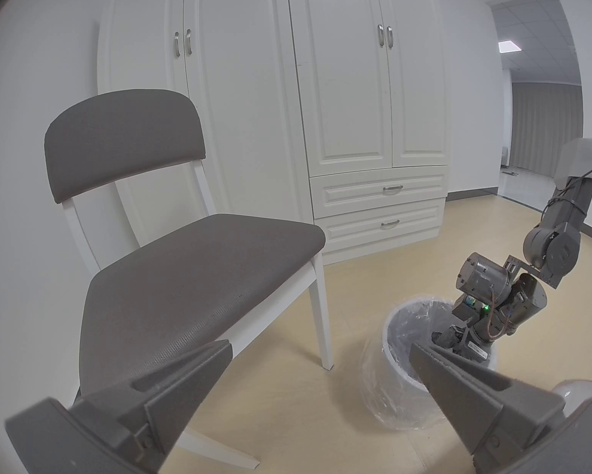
Compute the depth of the spot at pixel (482, 223) in camera coordinates.
[A] 83 inches
[B] 43 inches
[C] 22 inches
Answer: B
Compute the depth of the spot at pixel (139, 237) in camera coordinates.
[A] 18 inches
[B] 48 inches
[C] 30 inches
Answer: C
Compute the depth of the spot at pixel (345, 338) in camera coordinates.
[A] 23 inches
[B] 9 inches
[C] 5 inches
[D] 14 inches
Answer: A
